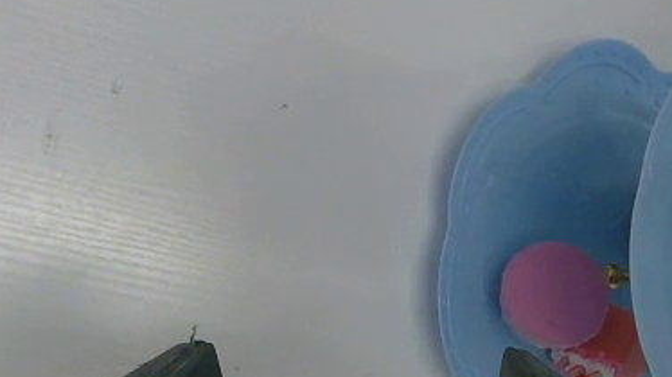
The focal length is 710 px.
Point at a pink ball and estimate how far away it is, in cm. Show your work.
Pixel: (554, 288)
Edges: (502, 295), (610, 295)
Apparent size = 610 - 502 = 108 px
True size ≈ 5.5 cm
Depth = focal length × true size / apparent size = 710 × 5.5 / 108 = 36.2 cm
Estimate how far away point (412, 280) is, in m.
0.364
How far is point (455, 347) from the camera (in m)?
0.362
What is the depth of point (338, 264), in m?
0.347
